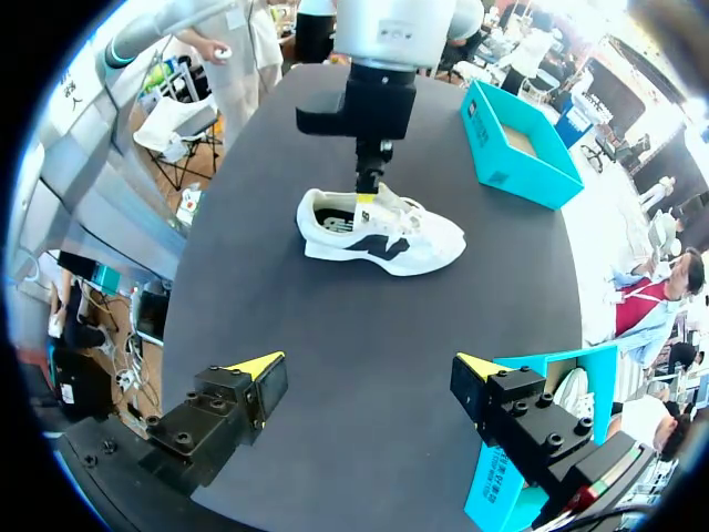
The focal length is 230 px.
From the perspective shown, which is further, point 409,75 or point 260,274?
point 260,274

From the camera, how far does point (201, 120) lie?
3.213 ft

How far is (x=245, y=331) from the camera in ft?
1.145

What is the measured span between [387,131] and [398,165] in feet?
1.030

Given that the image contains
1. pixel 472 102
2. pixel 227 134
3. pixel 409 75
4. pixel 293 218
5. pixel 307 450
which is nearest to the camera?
pixel 409 75

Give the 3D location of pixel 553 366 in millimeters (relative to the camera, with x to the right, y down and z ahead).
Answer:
(415, 213, 377)

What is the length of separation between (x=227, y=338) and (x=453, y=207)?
0.516m

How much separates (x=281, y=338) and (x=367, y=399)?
6.76 inches

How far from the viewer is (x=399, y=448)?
1.035ft

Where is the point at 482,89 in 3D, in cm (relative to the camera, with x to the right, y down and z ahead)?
(36.3, -59.5, 51.5)

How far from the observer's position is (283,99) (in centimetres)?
54.7

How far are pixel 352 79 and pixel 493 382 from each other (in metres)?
0.231

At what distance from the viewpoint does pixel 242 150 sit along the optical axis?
1.532 ft

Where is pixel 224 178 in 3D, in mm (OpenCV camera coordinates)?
(-342, -219, 436)

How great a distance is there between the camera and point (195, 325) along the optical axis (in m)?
0.337

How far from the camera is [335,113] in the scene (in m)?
0.178

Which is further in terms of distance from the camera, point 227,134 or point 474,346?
point 227,134

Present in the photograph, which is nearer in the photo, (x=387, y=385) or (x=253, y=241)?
(x=387, y=385)

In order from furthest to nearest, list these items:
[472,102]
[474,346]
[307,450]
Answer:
[472,102]
[474,346]
[307,450]

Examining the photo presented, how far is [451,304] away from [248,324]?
36.0 cm

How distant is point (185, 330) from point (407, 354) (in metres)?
0.415

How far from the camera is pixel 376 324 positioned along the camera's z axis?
37.9 cm

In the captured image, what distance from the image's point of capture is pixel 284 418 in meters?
0.313
